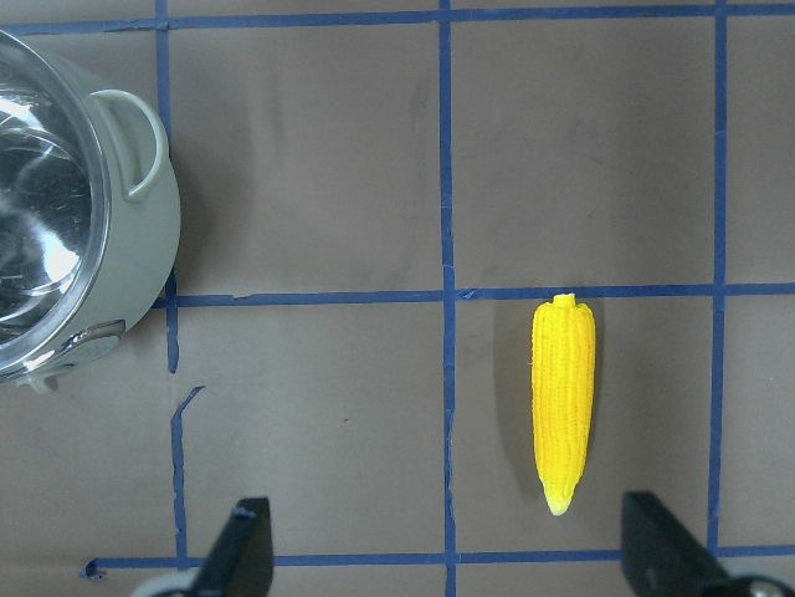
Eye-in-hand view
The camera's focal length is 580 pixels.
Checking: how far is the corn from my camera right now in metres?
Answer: About 0.461 meters.
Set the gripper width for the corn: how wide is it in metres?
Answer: About 0.048 meters.
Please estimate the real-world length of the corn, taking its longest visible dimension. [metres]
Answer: About 0.185 meters.
